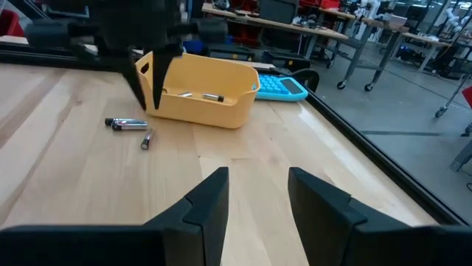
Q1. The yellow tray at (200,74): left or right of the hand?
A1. left

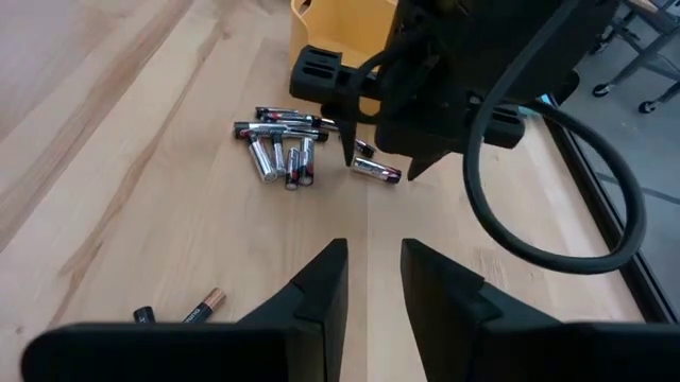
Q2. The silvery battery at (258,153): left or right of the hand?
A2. left

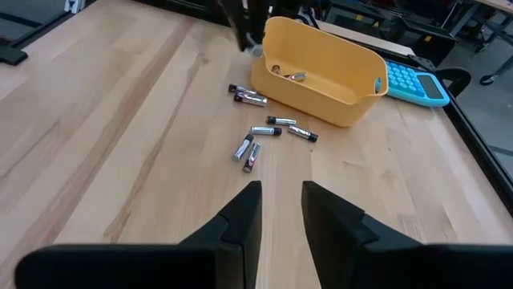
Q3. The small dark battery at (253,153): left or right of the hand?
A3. left

